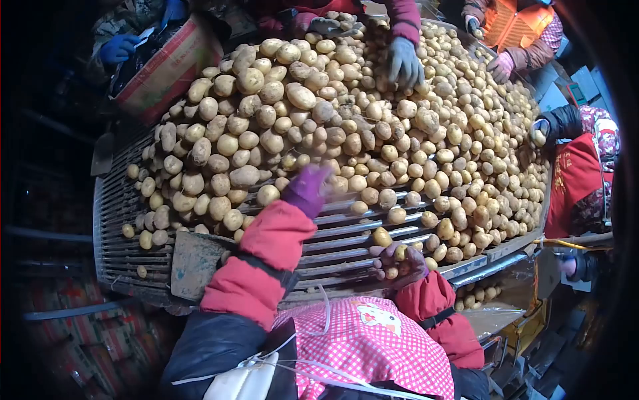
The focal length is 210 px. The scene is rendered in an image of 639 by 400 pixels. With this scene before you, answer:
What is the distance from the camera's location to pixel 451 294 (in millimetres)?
317

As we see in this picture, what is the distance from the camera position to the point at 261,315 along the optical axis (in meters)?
0.291

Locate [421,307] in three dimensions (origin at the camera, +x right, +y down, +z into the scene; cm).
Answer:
(20.1, 19.6, 31.8)

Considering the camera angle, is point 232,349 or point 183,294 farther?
point 183,294

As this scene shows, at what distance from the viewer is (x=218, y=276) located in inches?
11.62

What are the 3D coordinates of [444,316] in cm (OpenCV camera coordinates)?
(24.8, 21.7, 29.5)

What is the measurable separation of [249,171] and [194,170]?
158mm

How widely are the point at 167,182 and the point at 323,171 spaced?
0.500m

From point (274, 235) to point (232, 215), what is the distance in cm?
18.0

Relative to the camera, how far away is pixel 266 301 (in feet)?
1.052

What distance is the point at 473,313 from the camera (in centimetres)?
52.4

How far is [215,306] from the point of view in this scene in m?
0.264

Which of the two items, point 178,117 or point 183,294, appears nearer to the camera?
point 183,294

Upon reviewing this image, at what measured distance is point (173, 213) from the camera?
54.3 centimetres

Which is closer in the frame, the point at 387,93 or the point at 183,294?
the point at 183,294

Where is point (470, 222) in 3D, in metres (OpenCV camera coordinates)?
(0.420, 0.049, 0.442)

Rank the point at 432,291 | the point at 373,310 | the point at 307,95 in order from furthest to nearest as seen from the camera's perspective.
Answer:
1. the point at 307,95
2. the point at 432,291
3. the point at 373,310

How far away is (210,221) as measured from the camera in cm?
54.1

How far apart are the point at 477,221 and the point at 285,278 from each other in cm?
47.2

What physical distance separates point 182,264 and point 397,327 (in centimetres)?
53.7

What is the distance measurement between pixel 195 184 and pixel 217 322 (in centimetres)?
36.7

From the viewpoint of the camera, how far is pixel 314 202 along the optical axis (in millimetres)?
399

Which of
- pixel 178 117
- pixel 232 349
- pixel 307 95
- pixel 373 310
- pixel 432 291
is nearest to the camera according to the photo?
pixel 232 349
